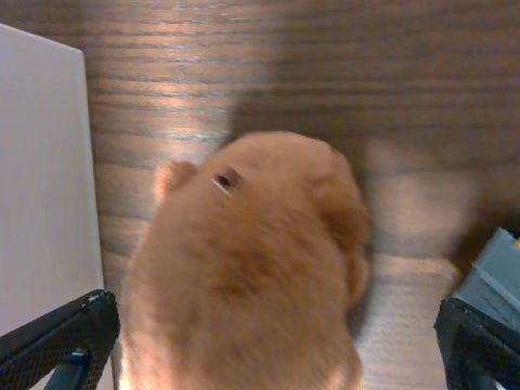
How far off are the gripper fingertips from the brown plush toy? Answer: It measures 14 millimeters.
